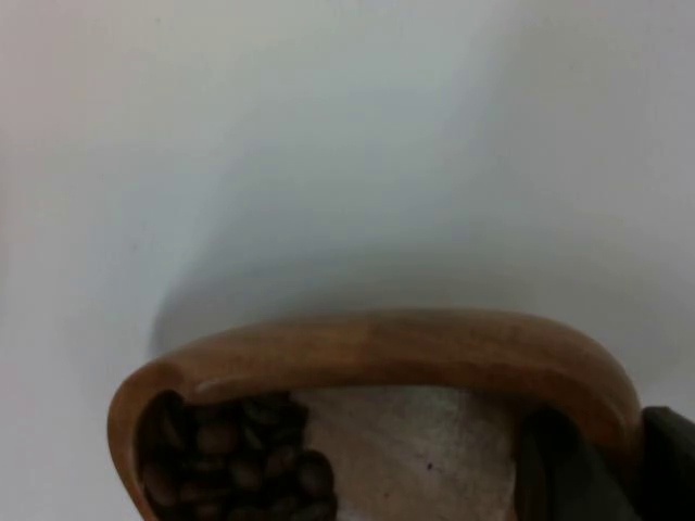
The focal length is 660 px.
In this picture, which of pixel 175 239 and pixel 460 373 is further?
pixel 175 239

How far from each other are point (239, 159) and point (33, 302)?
5.6 cm

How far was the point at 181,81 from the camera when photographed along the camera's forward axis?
138mm

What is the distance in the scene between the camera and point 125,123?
0.459 ft

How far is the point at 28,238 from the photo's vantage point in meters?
0.145

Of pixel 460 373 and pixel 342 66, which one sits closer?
pixel 460 373

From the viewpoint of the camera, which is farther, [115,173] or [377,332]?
[115,173]

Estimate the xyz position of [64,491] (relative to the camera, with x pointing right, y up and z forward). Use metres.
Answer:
(-0.064, -0.048, 0.152)

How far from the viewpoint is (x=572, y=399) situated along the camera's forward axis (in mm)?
105

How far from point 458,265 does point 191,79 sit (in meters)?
0.067

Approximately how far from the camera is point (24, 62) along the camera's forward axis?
0.140 metres

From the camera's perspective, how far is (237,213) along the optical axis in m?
0.141

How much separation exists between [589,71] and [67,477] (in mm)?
142

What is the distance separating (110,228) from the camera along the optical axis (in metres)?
0.143

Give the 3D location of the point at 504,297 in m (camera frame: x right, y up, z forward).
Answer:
(0.033, -0.004, 0.139)

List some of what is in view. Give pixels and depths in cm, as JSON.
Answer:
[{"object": "cup", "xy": [380, 347], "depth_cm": 10.8}]

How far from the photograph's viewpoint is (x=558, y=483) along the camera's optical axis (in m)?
0.091

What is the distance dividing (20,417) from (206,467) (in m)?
0.053
